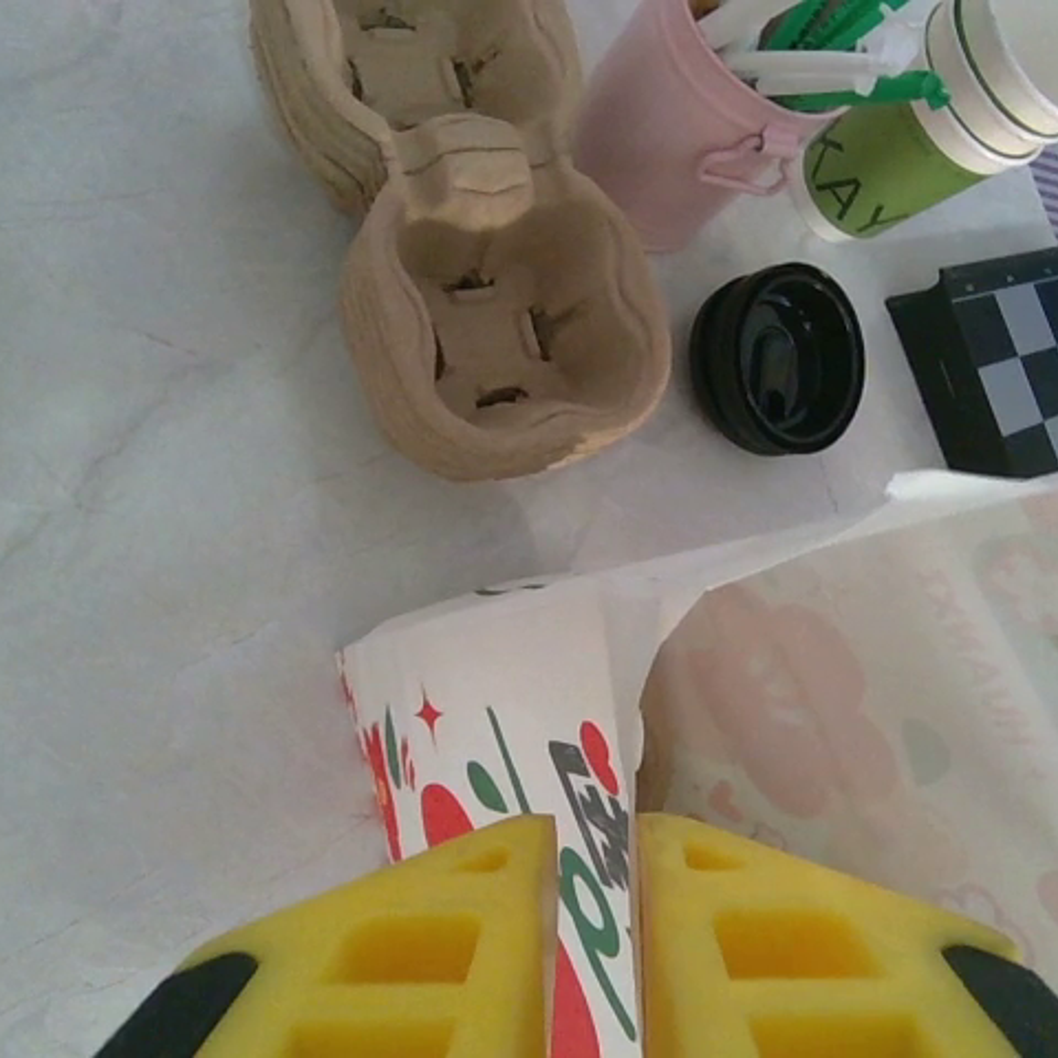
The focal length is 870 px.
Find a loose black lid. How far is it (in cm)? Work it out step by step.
Location: (779, 355)
Edge pixels: (763, 269), (790, 454)
Size in the image = √((790 − 763)² + (454 − 269)²) = 187 px
True size ≈ 8.6 cm
Distance from the camera = focal length × true size / size in the image = 870 × 8.6 / 187 = 40.0 cm
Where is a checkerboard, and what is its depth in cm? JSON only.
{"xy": [1039, 351], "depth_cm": 50.6}
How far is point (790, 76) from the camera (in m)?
0.303
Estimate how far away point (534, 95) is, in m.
0.326
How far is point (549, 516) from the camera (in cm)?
38.2
